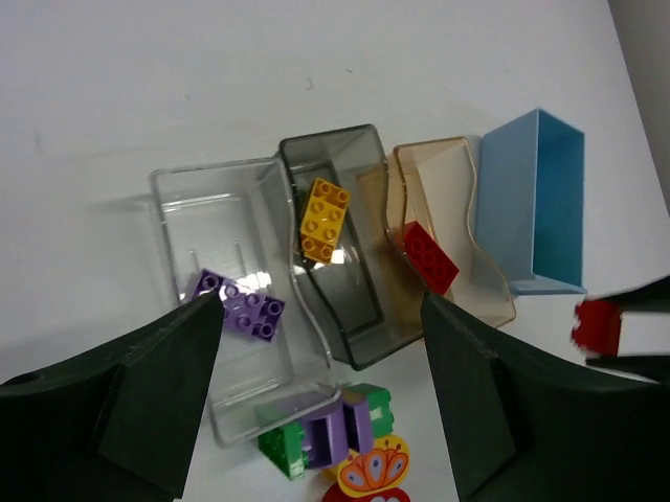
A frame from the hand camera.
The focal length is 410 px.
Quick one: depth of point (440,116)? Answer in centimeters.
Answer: Approximately 42.4 cm.
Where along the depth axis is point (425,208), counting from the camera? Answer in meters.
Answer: Looks like 0.396 m.
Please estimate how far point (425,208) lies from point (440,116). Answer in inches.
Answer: It comes to 4.1 in.
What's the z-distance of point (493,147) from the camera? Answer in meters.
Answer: Roughly 0.426 m.
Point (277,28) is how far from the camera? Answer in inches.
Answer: Estimated at 13.8 in.
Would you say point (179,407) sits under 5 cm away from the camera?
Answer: nope
